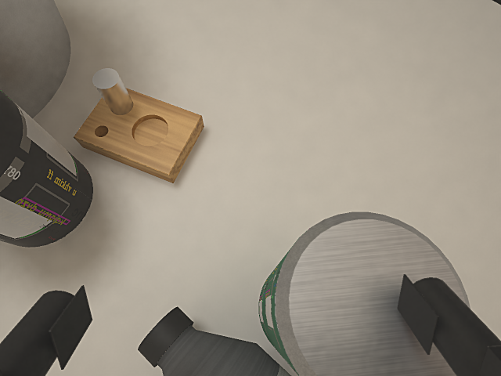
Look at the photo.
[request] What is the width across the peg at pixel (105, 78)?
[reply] about 19mm
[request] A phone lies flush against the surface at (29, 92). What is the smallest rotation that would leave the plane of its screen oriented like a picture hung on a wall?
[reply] about 7 deg
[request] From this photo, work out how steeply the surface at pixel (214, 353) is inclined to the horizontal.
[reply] about 46 deg
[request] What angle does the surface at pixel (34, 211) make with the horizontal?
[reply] about 90 deg
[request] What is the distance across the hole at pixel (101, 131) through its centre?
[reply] about 10mm
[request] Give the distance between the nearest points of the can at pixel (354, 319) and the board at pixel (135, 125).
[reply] about 102mm
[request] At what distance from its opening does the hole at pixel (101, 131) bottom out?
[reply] about 10mm
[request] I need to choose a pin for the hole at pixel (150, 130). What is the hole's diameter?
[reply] about 28mm
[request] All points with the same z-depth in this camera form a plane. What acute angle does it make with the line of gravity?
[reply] about 68 deg
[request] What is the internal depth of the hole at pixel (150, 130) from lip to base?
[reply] about 6mm
